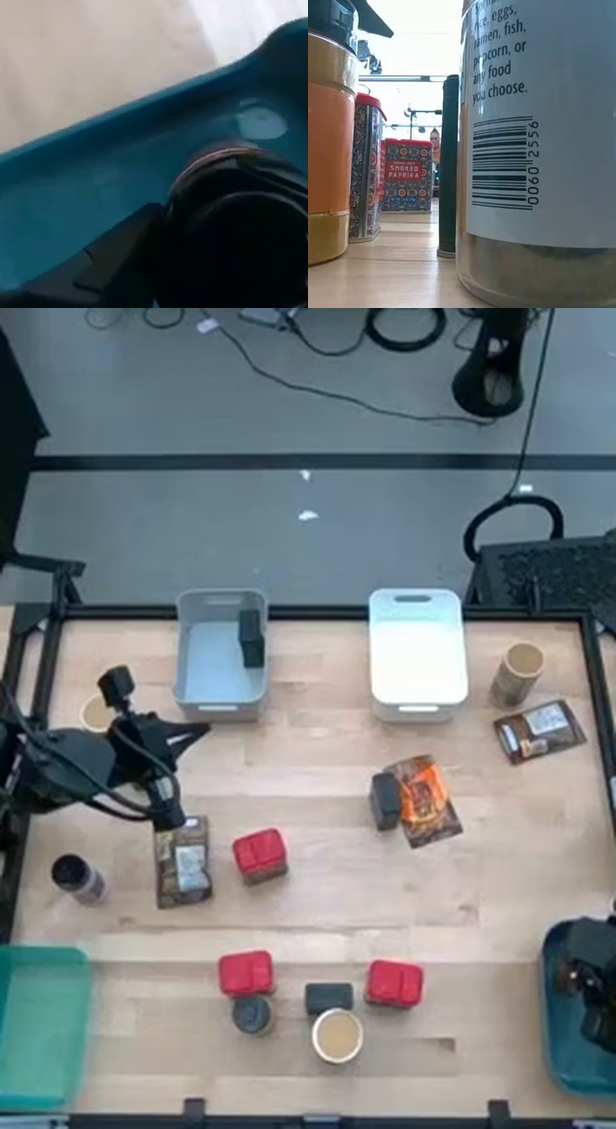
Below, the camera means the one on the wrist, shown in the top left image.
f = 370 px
Where along the depth axis is the spot at pixel x=194, y=63, counting from the camera, in cm? Tell me briefly.
Answer:
18 cm, roughly.
How far off is the dark-capped jar at x=254, y=246 from whoever took this picture, in cm? Tell me briefly.
Answer:
About 8 cm.
How much distance separates the camera from the spot at pixel x=279, y=246, in cm? Answer in a sentence.
Answer:
It's 8 cm away.
Could you estimate how far the spot at pixel x=119, y=1 is from the camera, in cm? Tell me briefly.
Answer:
Maybe 18 cm.
Is distance camera to the spot at pixel x=123, y=236 smaller than 6 cm?
Answer:
No.
Estimate depth: the spot at pixel x=289, y=297. [cm] Answer in a sentence.
Answer:
It's 8 cm away.
what depth is the spot at pixel x=128, y=99 at
[cm] Answer in a sentence.
Answer:
I'd estimate 19 cm.
What's the distance to the spot at pixel x=204, y=211 from the camera position, in cm? Tell me briefly.
Answer:
8 cm.
